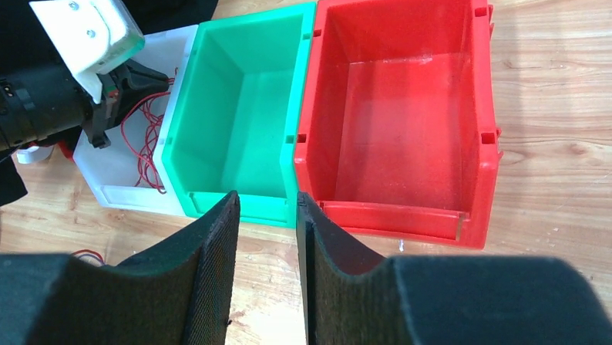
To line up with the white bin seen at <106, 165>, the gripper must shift left.
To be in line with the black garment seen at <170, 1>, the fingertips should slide 0.144 m to the left.
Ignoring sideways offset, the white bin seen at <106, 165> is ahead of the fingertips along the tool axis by 0.142 m.
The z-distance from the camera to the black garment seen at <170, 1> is 0.438 m.
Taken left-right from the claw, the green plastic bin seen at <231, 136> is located 0.049 m to the left.
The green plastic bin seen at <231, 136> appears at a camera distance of 0.356 m.
